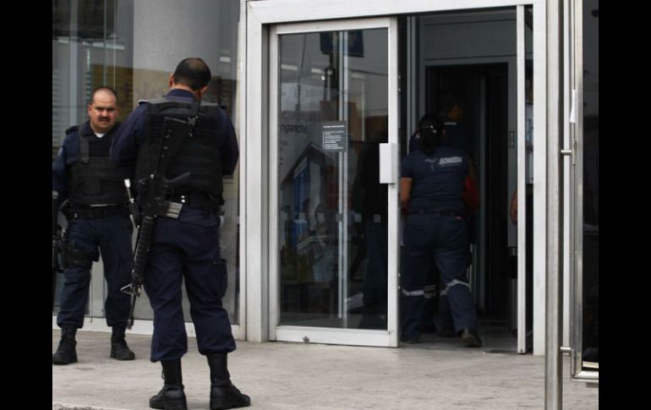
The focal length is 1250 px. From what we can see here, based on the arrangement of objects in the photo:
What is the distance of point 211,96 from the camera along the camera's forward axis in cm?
980

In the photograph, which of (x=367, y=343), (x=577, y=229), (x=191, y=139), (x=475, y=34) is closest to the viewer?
(x=577, y=229)

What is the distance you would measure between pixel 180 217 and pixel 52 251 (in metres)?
2.62

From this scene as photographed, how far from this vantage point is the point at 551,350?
18.1ft

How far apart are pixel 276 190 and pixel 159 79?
138cm

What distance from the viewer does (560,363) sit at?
5.53 metres

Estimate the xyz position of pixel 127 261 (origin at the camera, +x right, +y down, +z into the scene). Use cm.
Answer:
(-138, 39, 869)

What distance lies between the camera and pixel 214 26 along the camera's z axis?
9.87 m

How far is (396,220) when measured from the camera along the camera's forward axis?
30.0 ft

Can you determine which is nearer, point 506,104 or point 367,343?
point 367,343

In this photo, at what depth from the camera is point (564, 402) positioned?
22.2 feet

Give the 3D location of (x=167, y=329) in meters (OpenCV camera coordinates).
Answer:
(-0.84, 0.66, 6.63)

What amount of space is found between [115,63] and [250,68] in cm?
139

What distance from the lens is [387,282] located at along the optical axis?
9.26 m

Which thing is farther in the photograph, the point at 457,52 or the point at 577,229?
the point at 457,52

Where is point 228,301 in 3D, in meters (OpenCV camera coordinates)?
(-0.76, 0.76, 9.81)

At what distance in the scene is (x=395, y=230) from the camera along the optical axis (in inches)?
360

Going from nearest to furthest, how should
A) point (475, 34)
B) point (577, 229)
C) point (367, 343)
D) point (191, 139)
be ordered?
point (577, 229), point (191, 139), point (367, 343), point (475, 34)

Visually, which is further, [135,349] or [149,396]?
[135,349]

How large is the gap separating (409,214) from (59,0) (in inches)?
141

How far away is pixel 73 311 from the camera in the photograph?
28.0 ft

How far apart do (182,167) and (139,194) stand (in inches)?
10.6

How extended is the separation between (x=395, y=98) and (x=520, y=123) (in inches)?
38.2
